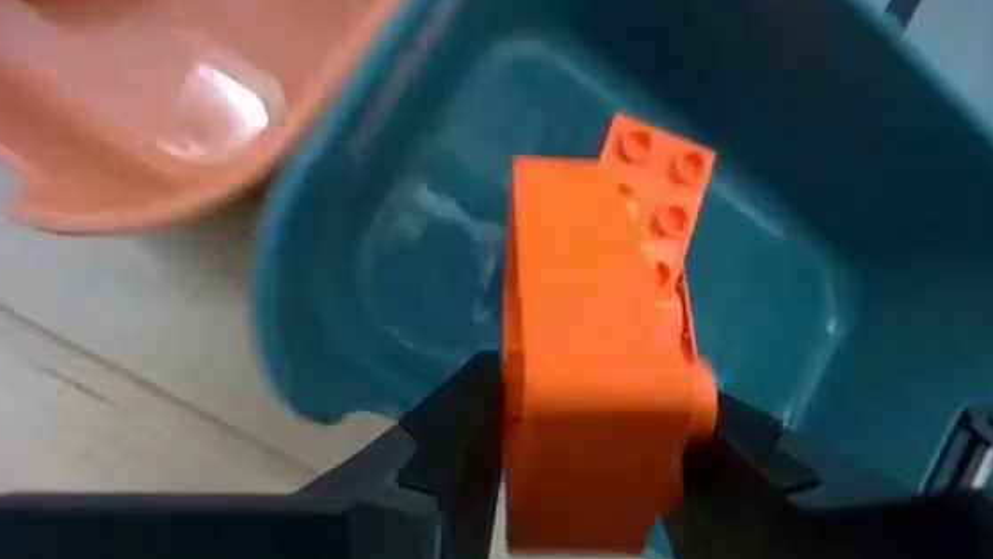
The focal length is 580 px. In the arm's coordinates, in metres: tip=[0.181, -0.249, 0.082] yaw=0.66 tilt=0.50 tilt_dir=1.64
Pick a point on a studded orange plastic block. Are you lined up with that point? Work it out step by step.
Studded orange plastic block: pixel (600, 337)
Where the gripper would land: (474, 347)
Error right in the picture ≈ -0.009 m, ignoring height (the point only appears right of the landing spot because of the viewpoint)
Error up in the picture ≈ 0.010 m
Picture right, in the arm's axes = (cos(yaw), sin(yaw)) = (cos(0.66), sin(0.66)) = (0.790, 0.613)
Picture up, in the arm's axes = (-sin(yaw), cos(yaw)) = (-0.613, 0.790)
Move = error right · picture right + error up · picture up = -0.009 · (0.790, 0.613) + 0.010 · (-0.613, 0.790) = (-0.013, 0.002) m
Target = tip + move = (0.181, -0.249) + (-0.013, 0.002) = (0.168, -0.247) m
Distance to move = √((-0.013)² + 0.002²) = 0.013 m
Lined up (within 0.02 m)? 0.013 < 0.02, so yes
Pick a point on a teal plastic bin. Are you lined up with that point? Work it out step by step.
Teal plastic bin: pixel (869, 223)
Where the gripper would land: (474, 347)
Error right in the picture ≈ 0.149 m
Error up in the picture ≈ 0.047 m
Picture right, in the arm's axes = (cos(yaw), sin(yaw)) = (cos(0.66), sin(0.66)) = (0.790, 0.613)
Picture up, in the arm's axes = (-sin(yaw), cos(yaw)) = (-0.613, 0.790)
Move = error right · picture right + error up · picture up = 0.149 · (0.790, 0.613) + 0.047 · (-0.613, 0.790) = (0.089, 0.128) m
Target = tip + move = (0.181, -0.249) + (0.089, 0.128) = (0.270, -0.121) m
Distance to move = √(0.089² + 0.128²) = 0.156 m
Lined up (within 0.02 m)? 0.156 ≥ 0.02, so no
